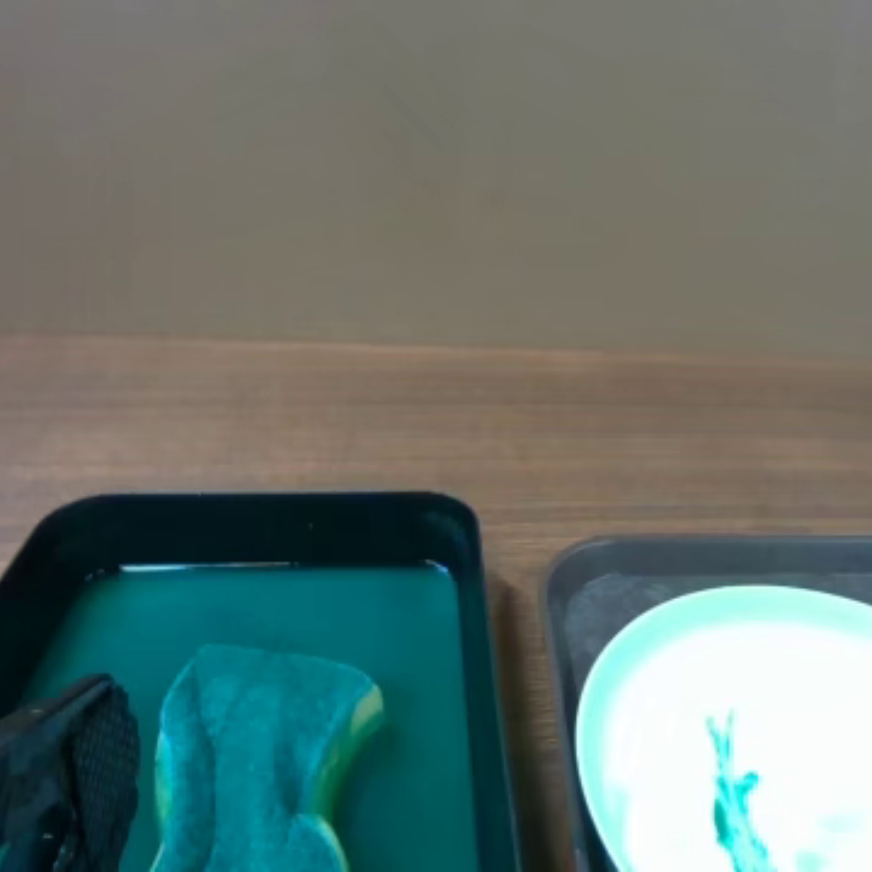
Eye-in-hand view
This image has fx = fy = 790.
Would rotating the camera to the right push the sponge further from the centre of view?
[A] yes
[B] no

A

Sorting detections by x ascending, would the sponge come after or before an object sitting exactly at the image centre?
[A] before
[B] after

A

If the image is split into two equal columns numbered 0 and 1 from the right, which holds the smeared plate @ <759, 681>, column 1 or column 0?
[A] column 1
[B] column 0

B

